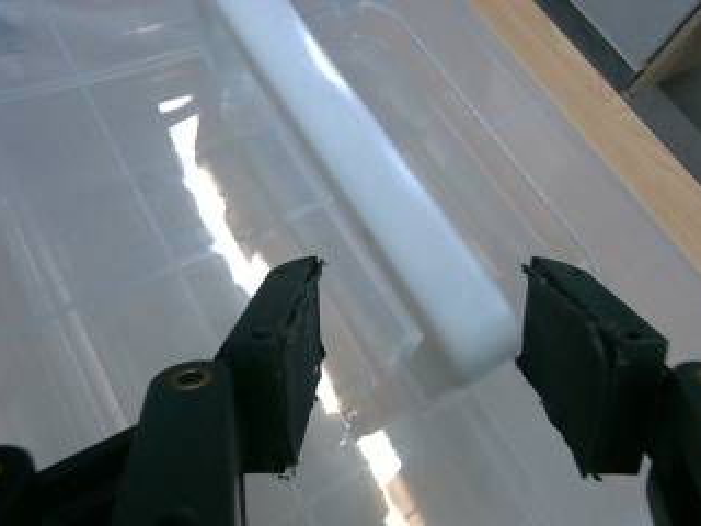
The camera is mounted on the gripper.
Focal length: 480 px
**Would you say the point at (x=601, y=191) lies more than 20cm from where the camera is? (yes/no)**
Yes.

**Find the depth of the point at (x=500, y=459). Reply in plain English.**
In camera coordinates, the point at (x=500, y=459) has a depth of 28.1cm.

**Between the point at (x=266, y=364) and the point at (x=14, y=336), what's the distance? Reply in plain English.**
The direct distance between the point at (x=266, y=364) and the point at (x=14, y=336) works out to 26.3cm.

**Depth-wise, the point at (x=14, y=336) or the point at (x=266, y=364): which comes first? Reply in plain English.**
Out of the point at (x=14, y=336) and the point at (x=266, y=364), closest to the camera is the point at (x=266, y=364).

**Is it the point at (x=555, y=71) or the point at (x=110, y=259) that's closer to the camera? Reply in plain English.**
Measured from the camera, the closer of the point at (x=555, y=71) and the point at (x=110, y=259) is the point at (x=110, y=259).

**I'm wondering how far the point at (x=500, y=459) is from the point at (x=555, y=71). Reply in plain English.**
The point at (x=555, y=71) and the point at (x=500, y=459) are 35.4cm apart.

**Is the gap between the camera and the point at (x=165, y=152) smaller than 18cm? (yes/no)**
No.

